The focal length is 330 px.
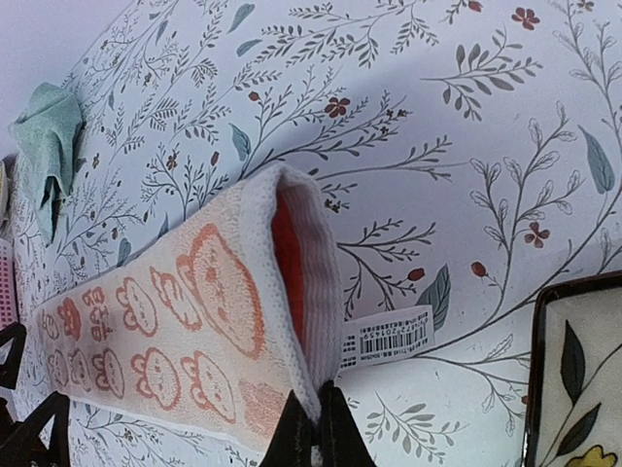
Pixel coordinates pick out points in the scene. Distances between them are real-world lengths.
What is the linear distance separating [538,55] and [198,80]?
0.240 m

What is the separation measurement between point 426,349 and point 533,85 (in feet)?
0.480

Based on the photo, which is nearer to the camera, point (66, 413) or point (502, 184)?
point (502, 184)

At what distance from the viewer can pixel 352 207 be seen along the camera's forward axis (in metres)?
0.172

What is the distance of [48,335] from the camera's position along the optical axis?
0.331m

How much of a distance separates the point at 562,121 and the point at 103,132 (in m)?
0.398

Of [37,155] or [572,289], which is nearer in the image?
[572,289]

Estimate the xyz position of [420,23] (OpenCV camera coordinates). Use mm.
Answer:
(64, -122, 163)

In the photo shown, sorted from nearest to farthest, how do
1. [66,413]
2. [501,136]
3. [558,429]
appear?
[558,429]
[501,136]
[66,413]

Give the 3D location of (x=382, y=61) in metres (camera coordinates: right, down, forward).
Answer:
(0.040, -0.098, 0.171)

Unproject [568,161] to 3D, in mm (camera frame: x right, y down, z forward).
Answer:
(124, -34, 125)

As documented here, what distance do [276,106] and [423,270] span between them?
0.133 metres

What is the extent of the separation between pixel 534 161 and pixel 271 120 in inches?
6.05

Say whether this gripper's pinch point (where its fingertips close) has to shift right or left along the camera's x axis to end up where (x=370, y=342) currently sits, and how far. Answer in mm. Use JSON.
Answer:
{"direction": "right", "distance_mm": 25}

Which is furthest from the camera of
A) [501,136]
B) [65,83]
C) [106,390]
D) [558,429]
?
[65,83]

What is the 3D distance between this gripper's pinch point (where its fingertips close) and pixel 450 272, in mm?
90

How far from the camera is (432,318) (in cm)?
14.9

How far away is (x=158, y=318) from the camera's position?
0.699ft

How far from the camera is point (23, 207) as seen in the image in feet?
1.419

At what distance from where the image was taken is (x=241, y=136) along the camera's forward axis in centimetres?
21.0

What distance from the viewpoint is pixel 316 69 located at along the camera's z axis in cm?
19.0

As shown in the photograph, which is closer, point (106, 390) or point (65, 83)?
point (106, 390)

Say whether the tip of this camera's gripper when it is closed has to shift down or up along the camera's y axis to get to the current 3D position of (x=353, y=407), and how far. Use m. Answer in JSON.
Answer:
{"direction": "down", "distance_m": 0.042}

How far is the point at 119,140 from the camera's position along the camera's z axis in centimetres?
28.3

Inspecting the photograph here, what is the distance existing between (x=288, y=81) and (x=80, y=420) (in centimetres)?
44.6

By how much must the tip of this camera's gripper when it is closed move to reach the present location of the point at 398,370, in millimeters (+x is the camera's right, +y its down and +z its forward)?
(42, 18, 60)

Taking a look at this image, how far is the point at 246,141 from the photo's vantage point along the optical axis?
0.682 ft
